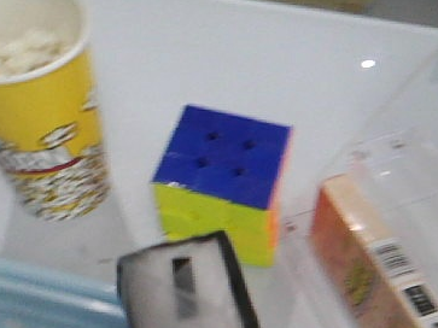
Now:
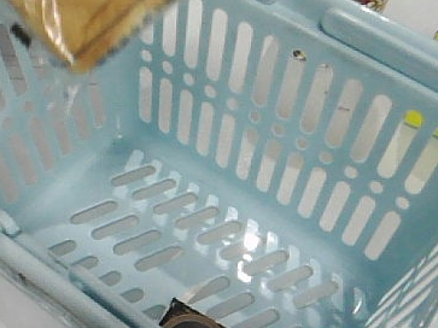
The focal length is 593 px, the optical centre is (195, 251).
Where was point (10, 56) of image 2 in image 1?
out of view
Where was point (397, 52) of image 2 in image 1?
[63, 308]
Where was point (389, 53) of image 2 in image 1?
[56, 309]
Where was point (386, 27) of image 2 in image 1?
[42, 284]
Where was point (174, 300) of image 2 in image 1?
out of view
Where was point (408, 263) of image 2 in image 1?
out of view
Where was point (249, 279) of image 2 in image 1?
out of view
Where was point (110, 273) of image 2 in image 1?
out of view
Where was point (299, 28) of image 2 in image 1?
out of view
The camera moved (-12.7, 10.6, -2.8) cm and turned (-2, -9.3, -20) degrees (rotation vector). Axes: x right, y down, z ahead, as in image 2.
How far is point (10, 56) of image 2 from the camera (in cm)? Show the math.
Match in image 1: out of view, so can't triangulate
Depth ≈ 36.8 cm
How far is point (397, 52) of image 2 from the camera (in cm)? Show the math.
Match in image 1: (63, 308)
Lens distortion: small
Without the rotation = (63, 308) rotated by (2, 9.3, 20) degrees = (152, 256)
Shift in x = 152 − 397 = -245 px
Pixels from centre = 152 − 195 = -43 px
Depth = (focal length × move right − pixels from centre × move ahead) ÷ shift = (593 × (-12.7) − (-43) × (-2.8)) ÷ (-245) = (-7531.1 − 120.4) ÷ (-245) = -7651.5 ÷ (-245) = 31.2 cm
